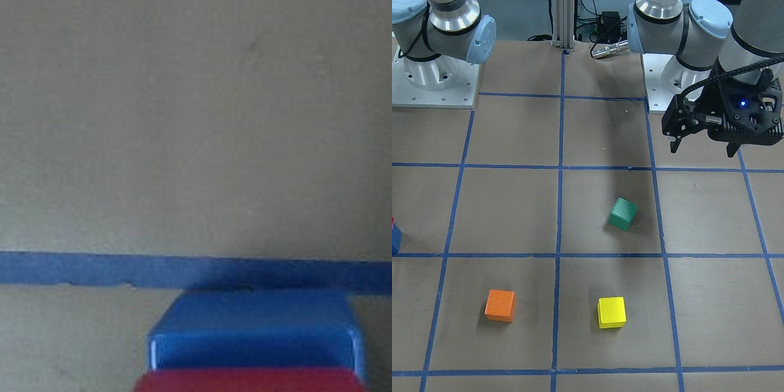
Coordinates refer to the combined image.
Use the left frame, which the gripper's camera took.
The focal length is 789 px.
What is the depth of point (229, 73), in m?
0.23
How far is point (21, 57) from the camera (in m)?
0.24
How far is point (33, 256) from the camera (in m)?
0.24
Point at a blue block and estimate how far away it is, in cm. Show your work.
Position in the image: (256, 330)
Edge pixels: (155, 326), (362, 335)
Size in pixels = sqrt((362 - 155)^2 + (335 - 326)^2) = 207 px
Physical size: about 4.9 cm
Distance from the camera = focal length * physical size / size in pixels = 789 * 4.9 / 207 = 18.7 cm
